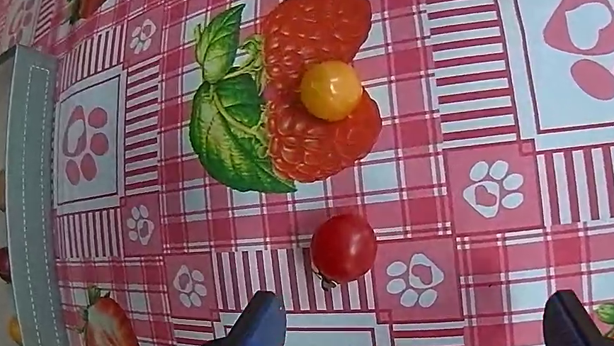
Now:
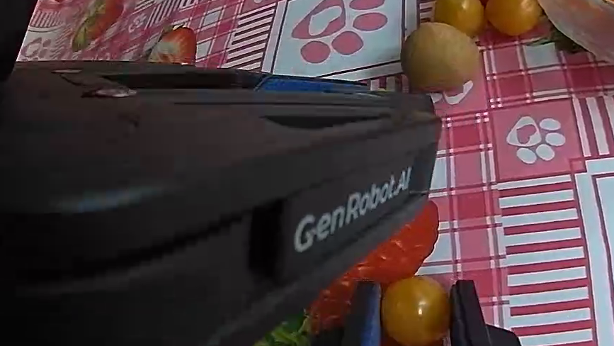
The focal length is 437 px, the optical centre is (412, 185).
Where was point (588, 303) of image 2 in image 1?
[506, 73]
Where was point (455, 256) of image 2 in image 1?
[387, 40]
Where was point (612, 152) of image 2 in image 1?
out of view
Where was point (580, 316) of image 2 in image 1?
[499, 85]
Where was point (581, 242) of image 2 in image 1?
[498, 23]
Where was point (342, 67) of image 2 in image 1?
out of view
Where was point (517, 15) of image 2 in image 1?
out of view
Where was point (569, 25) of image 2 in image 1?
out of view
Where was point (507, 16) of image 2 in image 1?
out of view
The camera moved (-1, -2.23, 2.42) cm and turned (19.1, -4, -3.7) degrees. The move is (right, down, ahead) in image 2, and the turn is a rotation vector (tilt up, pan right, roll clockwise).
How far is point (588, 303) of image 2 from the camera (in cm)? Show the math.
Same point in image 1: (506, 73)
Lens distortion: too large to triangulate
Depth by eye ≈ 12.0 cm
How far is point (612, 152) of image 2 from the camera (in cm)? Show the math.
Same point in image 1: out of view, so can't triangulate
Depth by eye ≈ 13.6 cm
